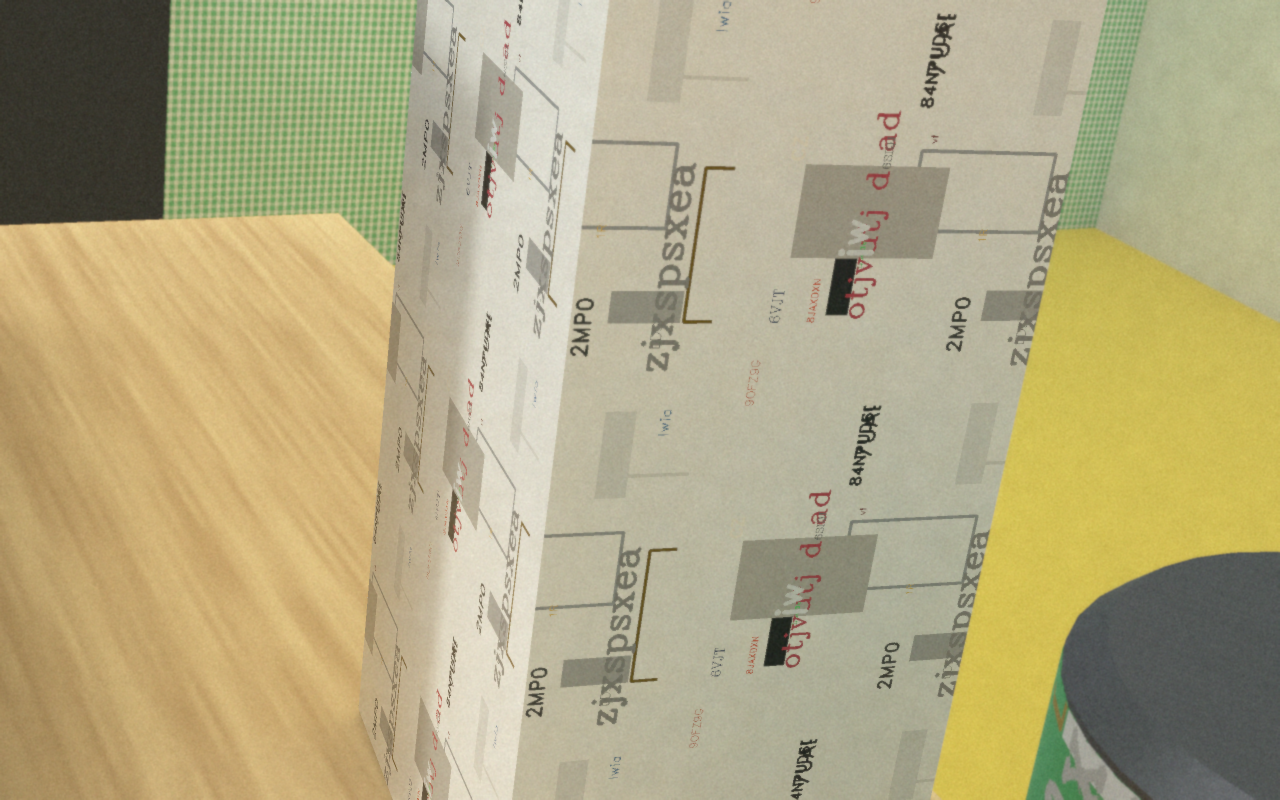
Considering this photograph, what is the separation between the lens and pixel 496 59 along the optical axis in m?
0.280

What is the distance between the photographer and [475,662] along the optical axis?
29.7 cm

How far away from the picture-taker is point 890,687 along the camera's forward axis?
0.295 metres

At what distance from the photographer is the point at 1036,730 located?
2.006 m

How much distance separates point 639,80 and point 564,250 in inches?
1.00

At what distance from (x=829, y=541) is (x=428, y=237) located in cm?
8.6

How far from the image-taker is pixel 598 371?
0.840 ft

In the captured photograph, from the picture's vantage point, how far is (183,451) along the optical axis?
0.469 m

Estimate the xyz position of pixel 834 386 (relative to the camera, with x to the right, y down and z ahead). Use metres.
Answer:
(0.027, -0.002, 0.269)

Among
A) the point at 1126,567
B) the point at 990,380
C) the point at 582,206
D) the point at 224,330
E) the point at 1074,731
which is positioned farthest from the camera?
the point at 1126,567

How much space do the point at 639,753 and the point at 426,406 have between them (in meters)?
0.072

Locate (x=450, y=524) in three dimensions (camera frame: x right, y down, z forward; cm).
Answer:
(-3.0, 2.0, 30.9)

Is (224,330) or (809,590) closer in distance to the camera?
(809,590)

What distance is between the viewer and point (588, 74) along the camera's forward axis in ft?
0.797

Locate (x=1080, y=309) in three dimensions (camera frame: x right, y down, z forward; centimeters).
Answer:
(73.1, -15.0, 325.0)

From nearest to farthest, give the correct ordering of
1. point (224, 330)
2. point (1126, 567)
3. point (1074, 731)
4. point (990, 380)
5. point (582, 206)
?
point (1074, 731) < point (582, 206) < point (990, 380) < point (224, 330) < point (1126, 567)

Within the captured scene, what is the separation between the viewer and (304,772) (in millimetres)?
356

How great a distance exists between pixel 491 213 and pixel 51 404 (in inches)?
9.31

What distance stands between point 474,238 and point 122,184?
0.613m

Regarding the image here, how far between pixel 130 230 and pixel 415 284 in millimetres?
304

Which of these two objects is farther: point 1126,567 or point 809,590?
point 1126,567

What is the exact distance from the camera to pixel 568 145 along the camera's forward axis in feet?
0.822
